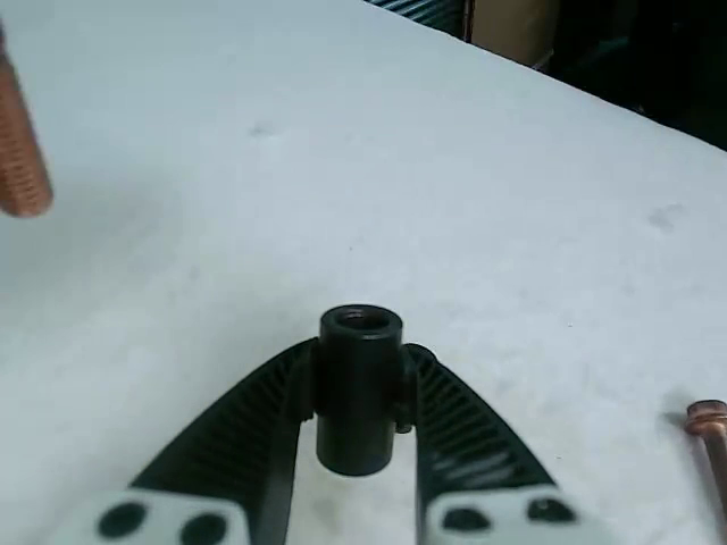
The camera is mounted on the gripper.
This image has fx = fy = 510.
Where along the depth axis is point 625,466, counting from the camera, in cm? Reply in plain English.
Relative to the camera, point 625,466 sits at a depth of 20.1 centimeters.
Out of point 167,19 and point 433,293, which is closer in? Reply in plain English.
Between point 167,19 and point 433,293, the lens is nearest to point 433,293.
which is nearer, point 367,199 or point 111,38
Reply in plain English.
In the comparison between point 367,199 and point 111,38, the closer to the camera is point 367,199.
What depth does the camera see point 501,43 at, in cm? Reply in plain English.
Point 501,43 appears at a camera distance of 102.5 centimeters.
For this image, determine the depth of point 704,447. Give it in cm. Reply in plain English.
Relative to the camera, point 704,447 sits at a depth of 20.5 centimeters.
